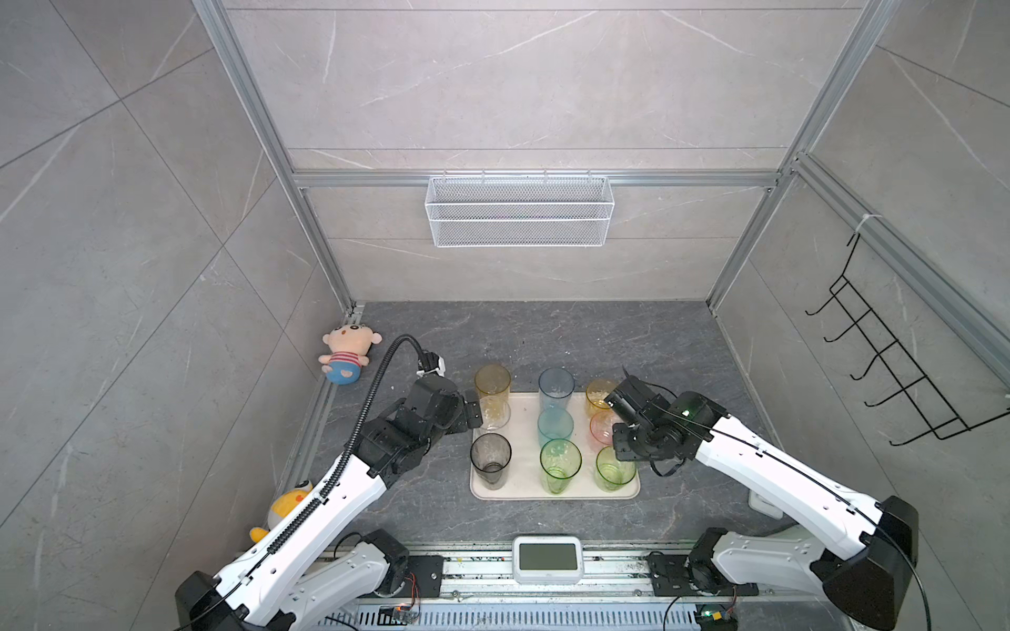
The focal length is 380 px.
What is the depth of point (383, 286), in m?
1.230
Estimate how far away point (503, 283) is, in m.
1.212
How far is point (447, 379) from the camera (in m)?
0.593
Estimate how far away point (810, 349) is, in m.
0.899
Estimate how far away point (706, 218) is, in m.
1.054
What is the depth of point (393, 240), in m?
1.091
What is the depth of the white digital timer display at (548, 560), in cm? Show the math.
Opposite edges: (513, 560), (583, 560)
Physical size: about 13.5 cm
Apparent size = 583 - 513 = 70 px
Distance from the camera = focal length * physical size / apparent size = 380 * 13.5 / 70 = 73.3 cm
